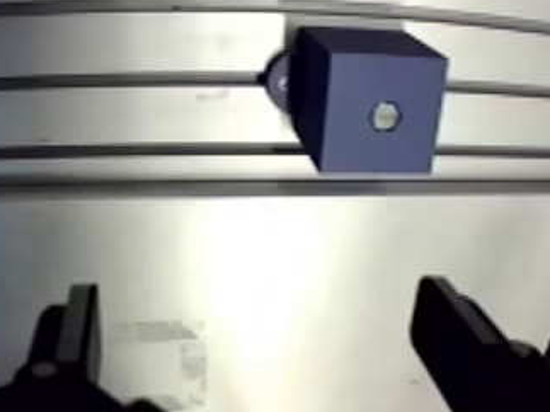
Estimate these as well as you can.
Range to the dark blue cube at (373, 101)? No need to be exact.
37 cm

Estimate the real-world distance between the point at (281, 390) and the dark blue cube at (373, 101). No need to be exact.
28 cm

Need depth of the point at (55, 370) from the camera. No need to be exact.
12 cm

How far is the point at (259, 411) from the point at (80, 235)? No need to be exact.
23 cm

